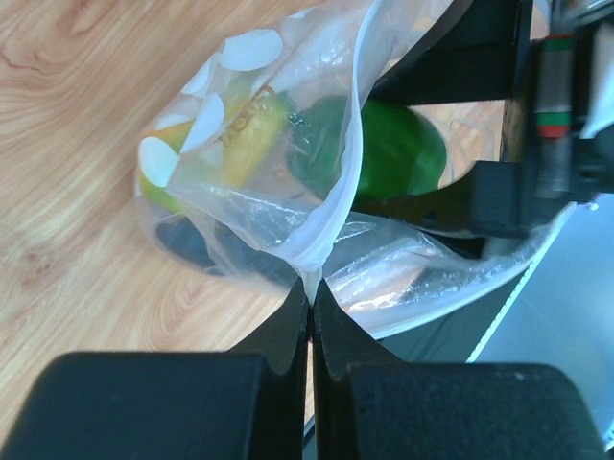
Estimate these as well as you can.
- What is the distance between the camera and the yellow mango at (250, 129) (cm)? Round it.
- It's 20 centimetres away.
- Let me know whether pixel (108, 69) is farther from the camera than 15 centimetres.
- yes
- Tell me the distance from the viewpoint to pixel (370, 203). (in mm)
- Estimated at 189 millimetres.
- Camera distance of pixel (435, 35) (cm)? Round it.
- Around 17 centimetres.
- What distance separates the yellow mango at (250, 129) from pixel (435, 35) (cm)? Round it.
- Around 10 centimetres.
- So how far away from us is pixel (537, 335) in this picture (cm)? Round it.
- It's 48 centimetres away.
